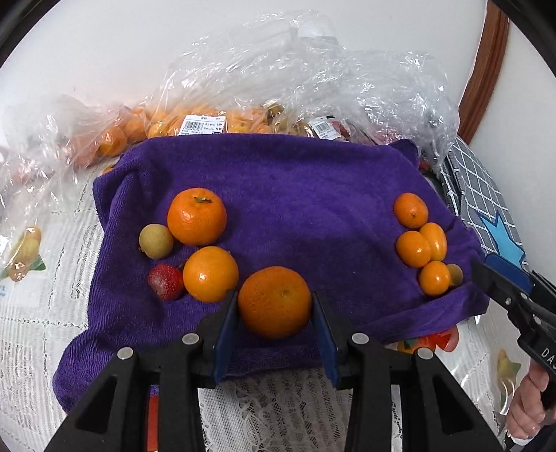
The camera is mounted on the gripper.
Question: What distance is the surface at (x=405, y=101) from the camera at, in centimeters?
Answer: about 25.5 cm

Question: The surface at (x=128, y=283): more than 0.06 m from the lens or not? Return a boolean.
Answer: true

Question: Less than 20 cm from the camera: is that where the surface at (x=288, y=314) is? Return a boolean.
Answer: true

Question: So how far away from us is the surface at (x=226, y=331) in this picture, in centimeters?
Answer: about 8.1 cm

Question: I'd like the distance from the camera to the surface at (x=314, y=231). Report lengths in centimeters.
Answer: about 19.1 cm

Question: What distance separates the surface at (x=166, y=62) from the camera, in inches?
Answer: about 9.2 in

